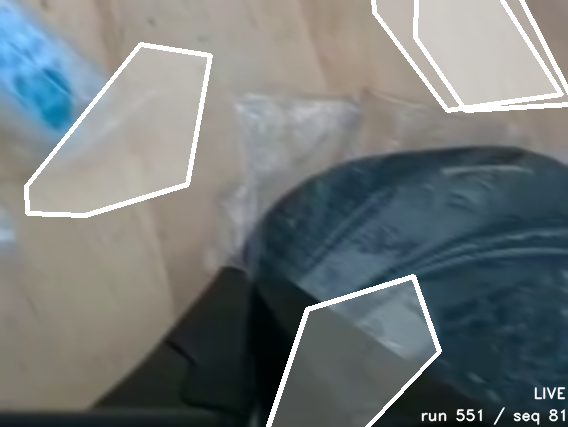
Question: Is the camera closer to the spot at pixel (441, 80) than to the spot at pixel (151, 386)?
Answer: no

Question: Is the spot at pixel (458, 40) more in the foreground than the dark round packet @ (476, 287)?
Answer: no

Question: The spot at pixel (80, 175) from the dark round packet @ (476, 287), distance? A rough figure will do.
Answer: roughly 9 centimetres

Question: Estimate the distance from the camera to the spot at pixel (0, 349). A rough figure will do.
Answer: roughly 11 centimetres

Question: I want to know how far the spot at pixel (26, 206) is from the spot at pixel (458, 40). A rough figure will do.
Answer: roughly 11 centimetres

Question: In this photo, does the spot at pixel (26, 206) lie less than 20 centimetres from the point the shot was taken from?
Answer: yes

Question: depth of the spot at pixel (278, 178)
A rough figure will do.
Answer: roughly 13 centimetres

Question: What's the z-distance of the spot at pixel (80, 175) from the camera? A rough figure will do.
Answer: roughly 12 centimetres

